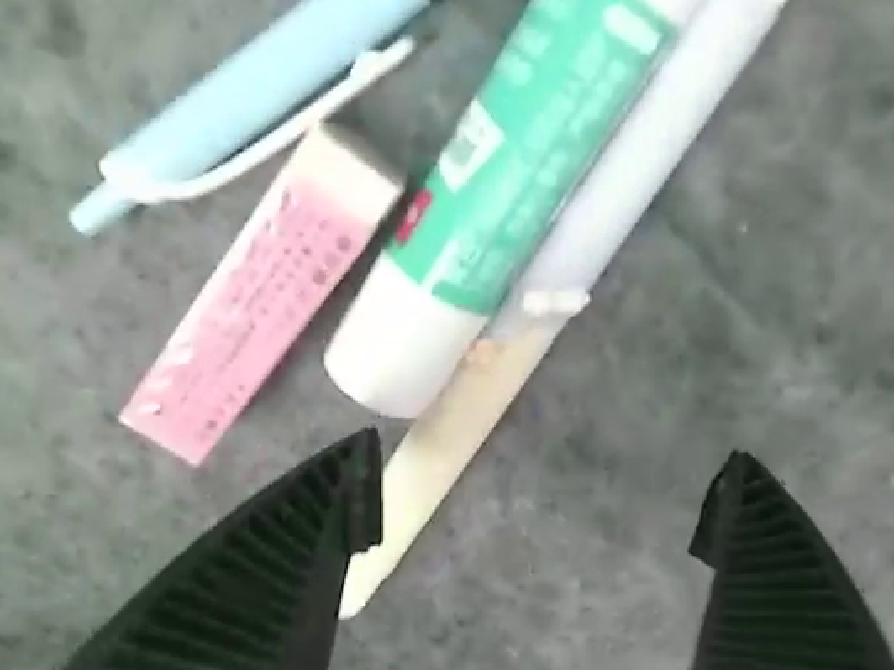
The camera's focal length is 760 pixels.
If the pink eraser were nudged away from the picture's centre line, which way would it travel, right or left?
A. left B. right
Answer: A
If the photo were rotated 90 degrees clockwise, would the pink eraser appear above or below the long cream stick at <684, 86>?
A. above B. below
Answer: A
